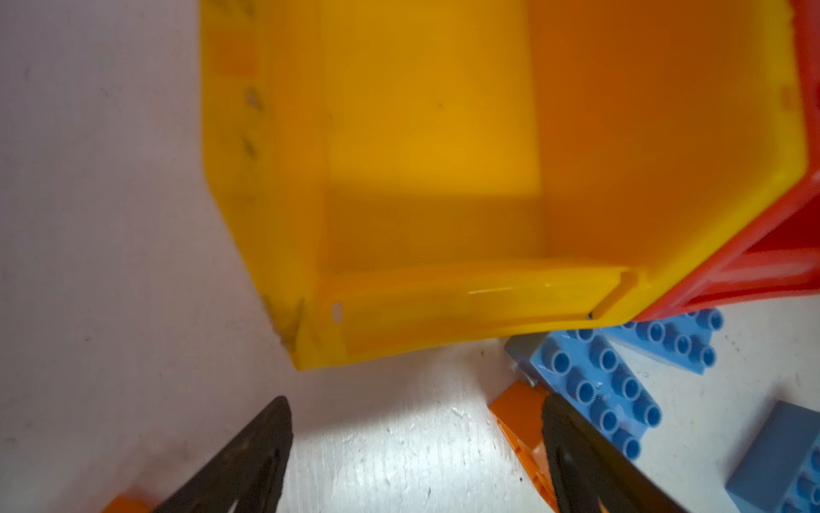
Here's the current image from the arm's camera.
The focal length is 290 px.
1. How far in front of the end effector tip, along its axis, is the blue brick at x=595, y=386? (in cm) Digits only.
2.1
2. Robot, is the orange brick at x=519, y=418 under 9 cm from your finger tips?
Yes
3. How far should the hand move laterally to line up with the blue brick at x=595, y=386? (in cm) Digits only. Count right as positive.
7.7
